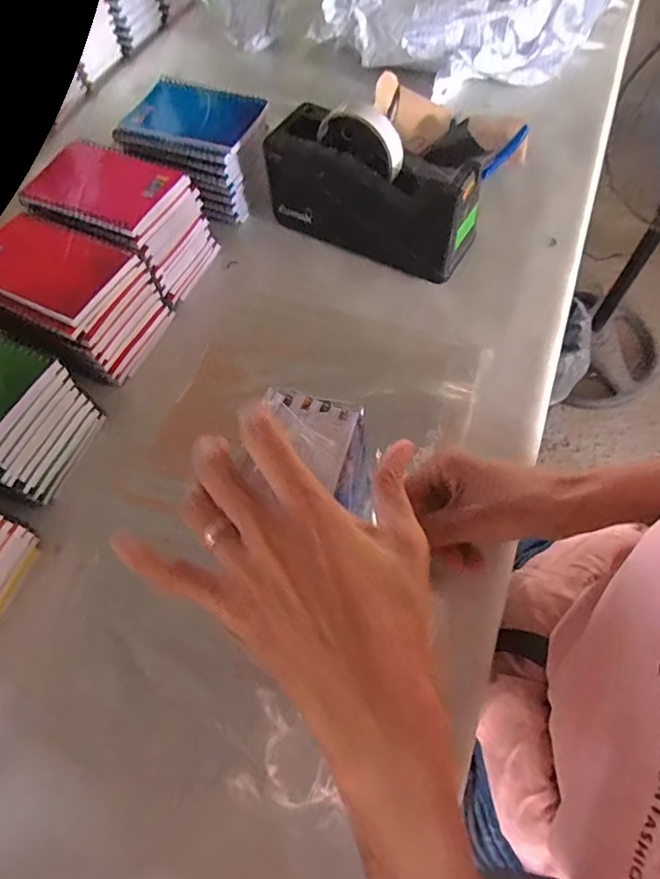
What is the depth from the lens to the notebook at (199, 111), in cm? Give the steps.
Opposite edges: (114, 138), (266, 101)
Physical span across the line of sight ≈ 15.7 cm
Span in the image = √((266 − 114)² + (138 − 101)²) = 156 px
Focal length ≈ 510 px
Distance from the camera = focal length × physical span ÷ span in the image = 510 × 15.7 ÷ 156 = 51.3 cm
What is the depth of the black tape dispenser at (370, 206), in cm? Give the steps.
Opposite edges: (263, 153), (475, 232)
Physical span across the line of sight ≈ 22.1 cm
Span in the image = √((475 − 263)² + (232 − 153)²) = 226 px
Distance from the camera = focal length × physical span ÷ span in the image = 510 × 22.1 ÷ 226 = 49.9 cm
